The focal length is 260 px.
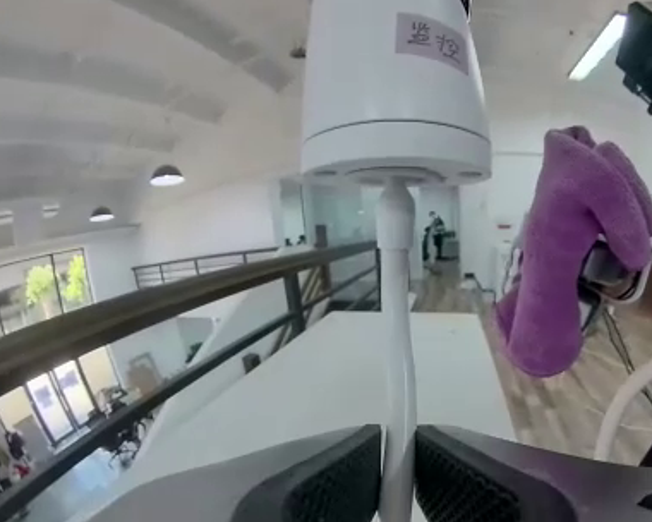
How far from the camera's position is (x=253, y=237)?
5537 mm

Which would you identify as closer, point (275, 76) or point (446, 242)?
point (275, 76)

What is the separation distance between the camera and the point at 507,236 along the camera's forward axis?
3.200 meters

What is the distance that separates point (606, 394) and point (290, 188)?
262.86 inches

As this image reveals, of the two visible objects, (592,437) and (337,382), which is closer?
(337,382)

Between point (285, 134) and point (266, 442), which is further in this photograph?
point (285, 134)

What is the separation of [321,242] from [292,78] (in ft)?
9.833

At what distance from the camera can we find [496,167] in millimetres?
3242

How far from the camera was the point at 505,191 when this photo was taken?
3.199 metres

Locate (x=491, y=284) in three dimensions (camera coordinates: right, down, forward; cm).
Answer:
(274.5, 33.4, 374.0)

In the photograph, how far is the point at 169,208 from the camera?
6.466 meters

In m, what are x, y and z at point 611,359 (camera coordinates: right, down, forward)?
(2.508, 0.824, 1.312)

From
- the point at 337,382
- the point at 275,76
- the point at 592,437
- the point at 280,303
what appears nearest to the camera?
the point at 337,382

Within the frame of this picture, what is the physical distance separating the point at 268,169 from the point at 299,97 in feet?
4.763

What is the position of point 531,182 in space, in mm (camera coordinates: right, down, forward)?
(2879, -1261, 2991)

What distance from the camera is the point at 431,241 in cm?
667.8

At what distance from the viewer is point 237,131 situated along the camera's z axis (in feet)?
17.148

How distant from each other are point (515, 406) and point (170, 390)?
1.834 metres

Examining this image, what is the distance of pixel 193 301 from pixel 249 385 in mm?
266

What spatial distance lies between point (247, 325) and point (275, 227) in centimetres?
268.3

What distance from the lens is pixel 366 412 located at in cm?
46.5

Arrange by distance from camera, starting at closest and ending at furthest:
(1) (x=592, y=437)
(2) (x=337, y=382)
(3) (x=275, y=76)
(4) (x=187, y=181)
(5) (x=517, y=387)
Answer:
(2) (x=337, y=382), (1) (x=592, y=437), (5) (x=517, y=387), (3) (x=275, y=76), (4) (x=187, y=181)

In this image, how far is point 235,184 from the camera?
5513 mm
